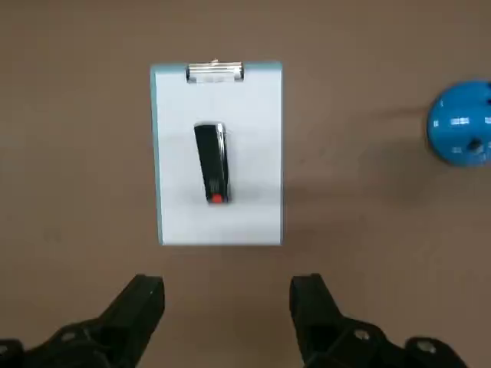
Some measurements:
What is the length of the paper at its widest or tallest, whichever is longer (millimetres)? It measures roughly 311 millimetres.
How wide is the stapler, so I know how far to open the claw (millimetres)? It measures about 39 millimetres.
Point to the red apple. I don't see any red apple in this image.
